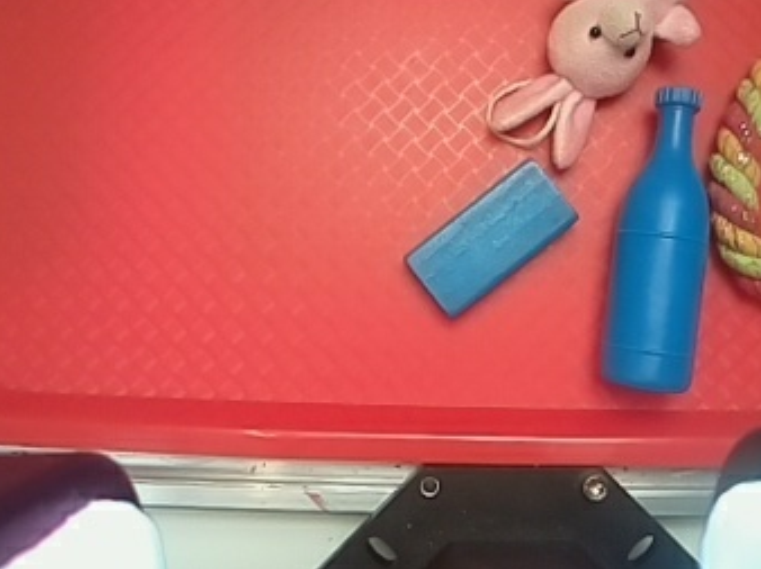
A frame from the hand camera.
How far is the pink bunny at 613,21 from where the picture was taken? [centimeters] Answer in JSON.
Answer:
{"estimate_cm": 27.1}
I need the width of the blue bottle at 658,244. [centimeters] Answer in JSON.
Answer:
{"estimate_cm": 3.2}
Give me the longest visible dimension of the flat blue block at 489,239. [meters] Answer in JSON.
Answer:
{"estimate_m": 0.063}
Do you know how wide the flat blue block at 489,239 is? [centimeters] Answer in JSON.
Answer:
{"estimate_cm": 3.0}
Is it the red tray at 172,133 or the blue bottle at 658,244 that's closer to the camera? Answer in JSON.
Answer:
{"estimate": "blue bottle"}
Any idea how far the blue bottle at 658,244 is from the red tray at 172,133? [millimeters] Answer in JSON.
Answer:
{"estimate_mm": 195}
